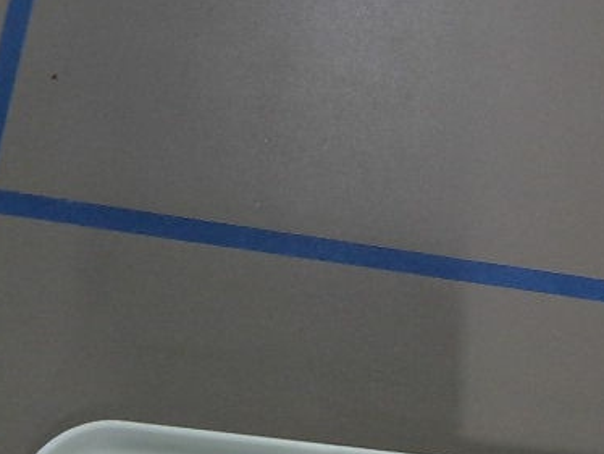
what depth is the point at column 548, row 16 at
0.356 meters

how far is it the point at column 13, row 44 to the point at column 548, row 16
0.242 meters

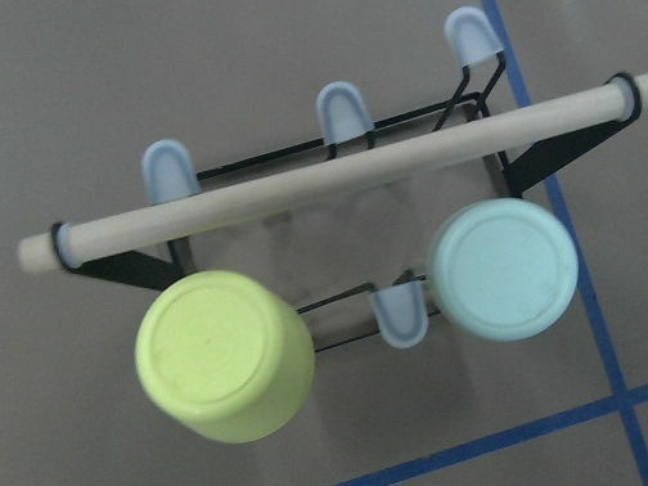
what depth is the point at column 50, row 234 at
0.223 meters

how far is it the point at column 50, row 234 to the point at column 176, row 314
0.054 meters

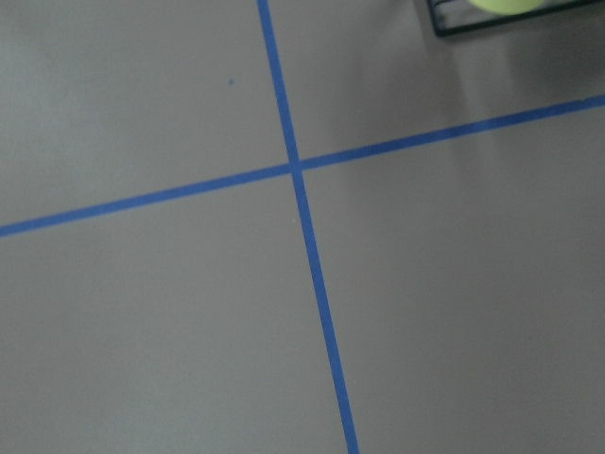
what depth is the point at column 585, row 305 at
0.395 meters

how far is it the point at column 116, row 296 to the point at column 559, row 24
0.487 meters

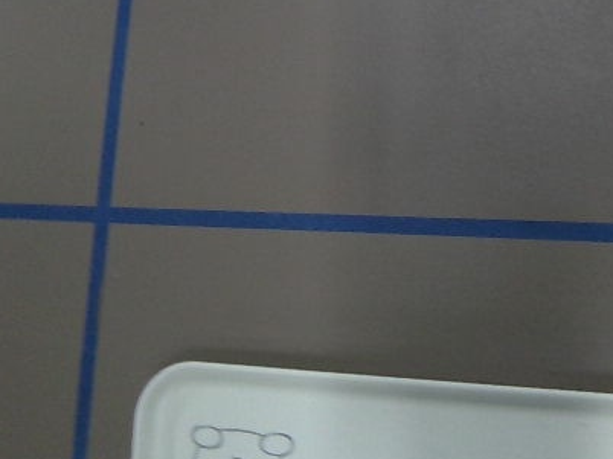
what depth is the point at column 247, row 35 at
0.436 meters

how far is it the point at column 595, row 209 to the point at column 424, row 403
0.138 meters

